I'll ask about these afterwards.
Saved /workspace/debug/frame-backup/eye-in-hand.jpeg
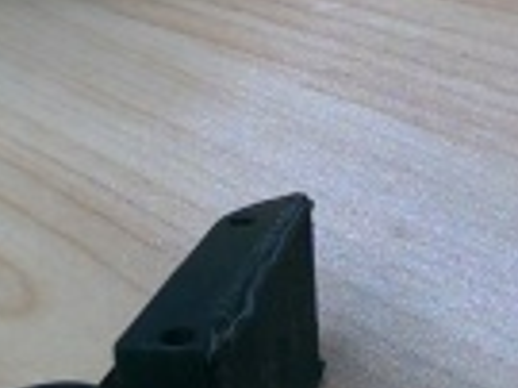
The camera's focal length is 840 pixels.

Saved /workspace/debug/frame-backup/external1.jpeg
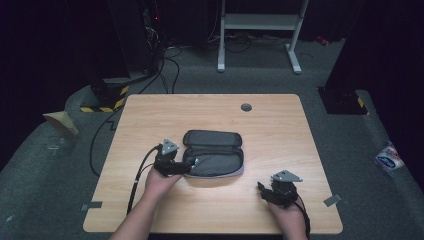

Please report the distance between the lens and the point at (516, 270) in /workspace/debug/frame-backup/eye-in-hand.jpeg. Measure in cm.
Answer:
11.0 centimeters
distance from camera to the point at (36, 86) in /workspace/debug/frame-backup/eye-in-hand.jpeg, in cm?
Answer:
14.5 centimeters
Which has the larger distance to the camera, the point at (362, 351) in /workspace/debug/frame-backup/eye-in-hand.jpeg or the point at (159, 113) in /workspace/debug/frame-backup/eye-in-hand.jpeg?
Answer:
The point at (159, 113) in /workspace/debug/frame-backup/eye-in-hand.jpeg
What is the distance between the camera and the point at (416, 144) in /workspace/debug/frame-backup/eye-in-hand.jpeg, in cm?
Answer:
12.5 centimeters
